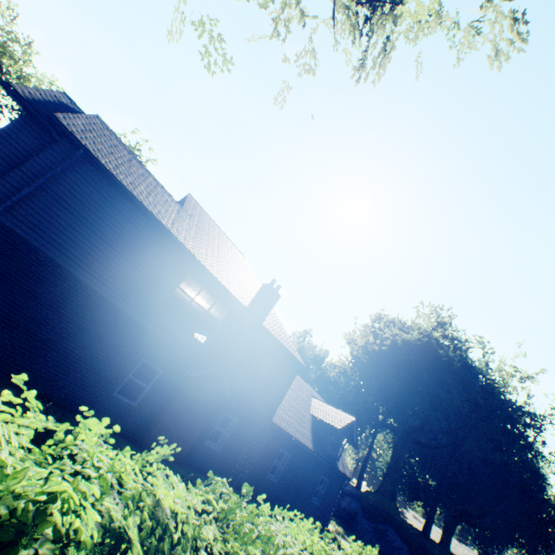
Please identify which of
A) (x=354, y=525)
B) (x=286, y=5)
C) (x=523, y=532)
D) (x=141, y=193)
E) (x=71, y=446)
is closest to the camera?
(x=71, y=446)

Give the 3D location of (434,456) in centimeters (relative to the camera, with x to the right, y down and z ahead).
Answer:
(2441, 2793, 4328)

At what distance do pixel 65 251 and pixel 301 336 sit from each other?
63819mm

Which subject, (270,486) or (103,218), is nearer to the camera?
(103,218)

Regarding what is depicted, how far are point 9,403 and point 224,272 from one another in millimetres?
8819

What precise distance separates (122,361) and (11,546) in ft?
34.0

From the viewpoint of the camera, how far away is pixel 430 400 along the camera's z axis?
38562mm

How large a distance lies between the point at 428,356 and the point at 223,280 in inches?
1446

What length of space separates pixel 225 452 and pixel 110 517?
13276mm

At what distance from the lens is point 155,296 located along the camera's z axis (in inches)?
444

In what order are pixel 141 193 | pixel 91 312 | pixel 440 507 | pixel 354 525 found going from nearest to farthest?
pixel 91 312 → pixel 141 193 → pixel 354 525 → pixel 440 507

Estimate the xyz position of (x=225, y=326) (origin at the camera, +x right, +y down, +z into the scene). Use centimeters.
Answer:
(-253, 237, 1341)

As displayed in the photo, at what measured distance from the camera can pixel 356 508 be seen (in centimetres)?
2766

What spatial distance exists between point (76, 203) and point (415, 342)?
41.1 m

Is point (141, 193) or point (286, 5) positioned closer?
point (286, 5)

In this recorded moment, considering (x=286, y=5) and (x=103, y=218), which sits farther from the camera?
(x=103, y=218)

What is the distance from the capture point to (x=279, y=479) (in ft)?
52.7

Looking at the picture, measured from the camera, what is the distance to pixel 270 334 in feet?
48.3

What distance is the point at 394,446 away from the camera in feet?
145

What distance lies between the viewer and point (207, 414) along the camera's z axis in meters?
12.3

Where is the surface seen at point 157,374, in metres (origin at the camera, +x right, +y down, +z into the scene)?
(-4.95, 3.99, 11.44)

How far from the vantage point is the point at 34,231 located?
28.9 feet

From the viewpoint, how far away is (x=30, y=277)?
28.8 feet
